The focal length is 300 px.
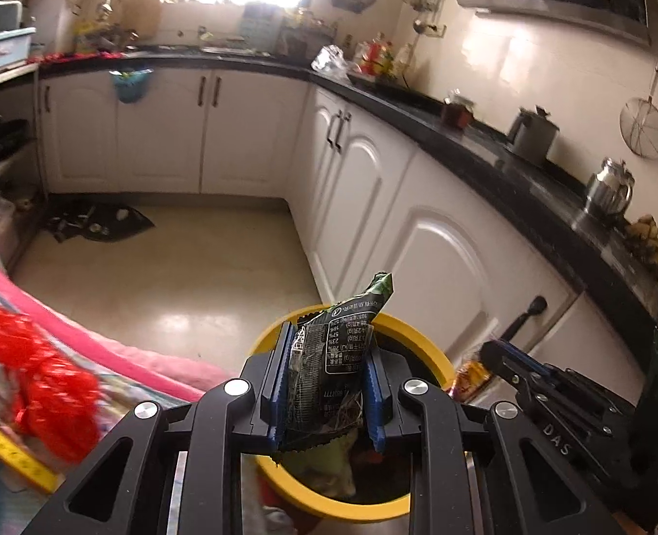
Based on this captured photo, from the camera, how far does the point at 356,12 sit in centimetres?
129.6

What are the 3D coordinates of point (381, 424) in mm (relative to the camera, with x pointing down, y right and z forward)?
(42, 14, 72)

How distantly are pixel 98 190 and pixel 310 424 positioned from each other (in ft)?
5.077

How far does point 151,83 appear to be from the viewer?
2.895ft

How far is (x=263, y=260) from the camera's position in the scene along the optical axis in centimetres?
122.8

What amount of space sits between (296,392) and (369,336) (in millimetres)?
32

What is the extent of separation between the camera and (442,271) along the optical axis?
1.548 ft

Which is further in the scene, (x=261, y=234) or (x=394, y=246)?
(x=261, y=234)

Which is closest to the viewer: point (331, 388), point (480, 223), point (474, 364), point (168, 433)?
point (168, 433)

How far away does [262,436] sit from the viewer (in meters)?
0.066

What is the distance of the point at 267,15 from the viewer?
120.7cm

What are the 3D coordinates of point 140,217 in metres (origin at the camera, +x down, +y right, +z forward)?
(-0.230, -0.879, 1.187)

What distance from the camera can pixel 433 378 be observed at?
1.200 feet

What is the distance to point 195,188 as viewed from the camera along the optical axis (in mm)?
1285

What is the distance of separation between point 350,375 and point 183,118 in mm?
1305

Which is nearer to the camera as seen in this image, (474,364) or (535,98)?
(474,364)

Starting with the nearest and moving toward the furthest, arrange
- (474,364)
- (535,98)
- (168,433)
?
(168,433), (474,364), (535,98)

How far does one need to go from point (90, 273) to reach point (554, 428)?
1.292 m

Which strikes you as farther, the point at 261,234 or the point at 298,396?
the point at 261,234

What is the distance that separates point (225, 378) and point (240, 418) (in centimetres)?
19.1

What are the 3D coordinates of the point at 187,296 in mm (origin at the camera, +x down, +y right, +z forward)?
(104, -503, 982)

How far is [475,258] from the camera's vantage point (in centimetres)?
40.2

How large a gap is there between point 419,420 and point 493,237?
371 mm
